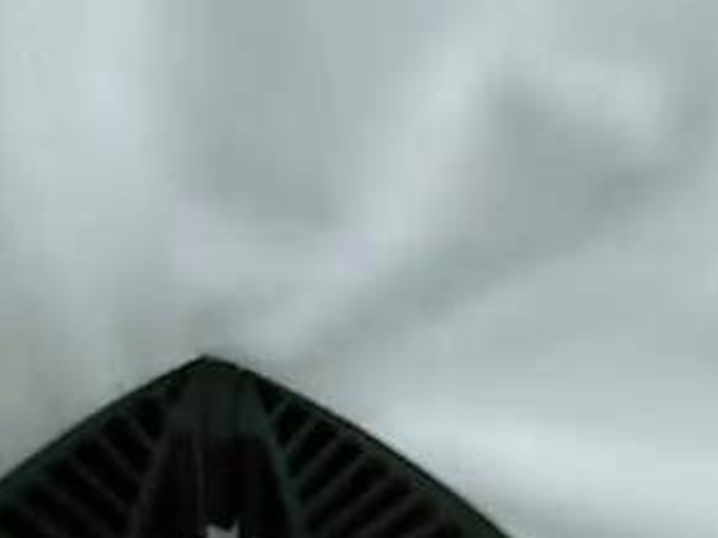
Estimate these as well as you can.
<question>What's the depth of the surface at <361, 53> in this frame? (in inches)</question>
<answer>6 in.</answer>
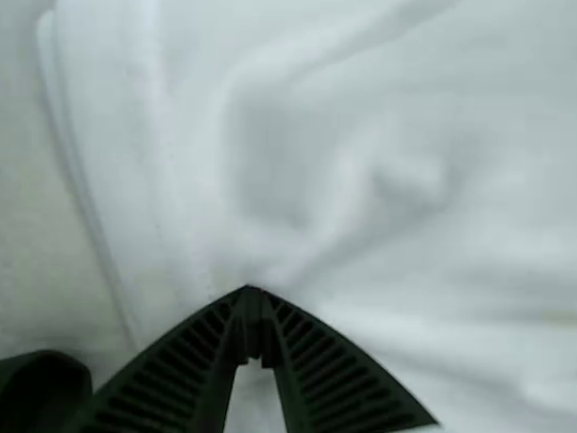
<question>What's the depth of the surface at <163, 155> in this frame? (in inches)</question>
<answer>5 in.</answer>
